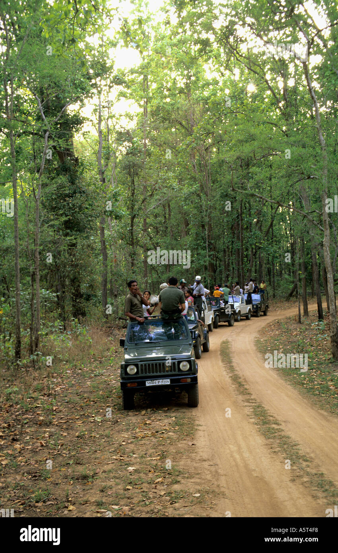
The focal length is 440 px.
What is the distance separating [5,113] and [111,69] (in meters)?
12.2

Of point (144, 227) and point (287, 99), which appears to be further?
point (144, 227)

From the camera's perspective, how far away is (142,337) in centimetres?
947

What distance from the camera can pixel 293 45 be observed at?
1334cm

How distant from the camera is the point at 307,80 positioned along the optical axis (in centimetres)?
1262

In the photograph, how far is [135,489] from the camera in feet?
16.8

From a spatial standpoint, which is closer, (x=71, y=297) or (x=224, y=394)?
(x=224, y=394)

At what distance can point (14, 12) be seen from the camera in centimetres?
920

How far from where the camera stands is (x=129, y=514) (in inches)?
178

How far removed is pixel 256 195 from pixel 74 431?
391 inches

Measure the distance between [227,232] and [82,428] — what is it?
116 ft

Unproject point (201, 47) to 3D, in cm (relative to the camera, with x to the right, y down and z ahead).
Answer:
(125, -882, 1684)

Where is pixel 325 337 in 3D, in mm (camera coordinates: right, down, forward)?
(5859, 2291, 16375)

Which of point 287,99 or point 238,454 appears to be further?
point 287,99

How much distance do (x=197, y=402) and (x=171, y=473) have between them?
317cm

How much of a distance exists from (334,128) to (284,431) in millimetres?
11036

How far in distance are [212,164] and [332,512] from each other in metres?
35.6

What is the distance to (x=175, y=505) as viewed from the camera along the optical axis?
4633mm

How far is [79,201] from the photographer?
20.5 m

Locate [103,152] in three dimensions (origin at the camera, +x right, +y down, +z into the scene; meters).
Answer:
(-3.76, -7.10, 24.91)

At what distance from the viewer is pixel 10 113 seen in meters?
11.6
